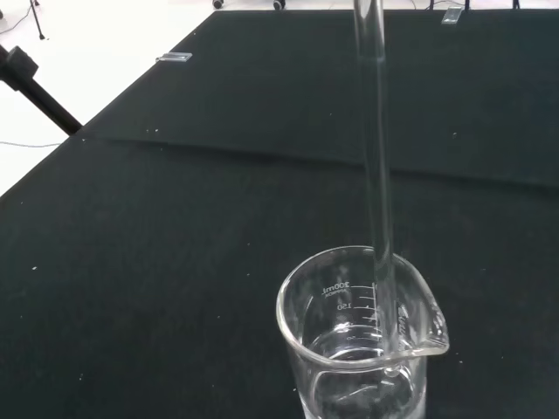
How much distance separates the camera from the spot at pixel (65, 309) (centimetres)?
Maybe 39.0 cm.
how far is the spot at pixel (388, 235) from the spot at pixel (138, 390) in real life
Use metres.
About 0.201 m.
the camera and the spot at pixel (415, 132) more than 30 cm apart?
Yep
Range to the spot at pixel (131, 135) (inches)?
It's 22.0 in away.
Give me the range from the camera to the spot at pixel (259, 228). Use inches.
The depth is 16.7 in.
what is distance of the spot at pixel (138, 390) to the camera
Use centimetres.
Maybe 33.1 cm.
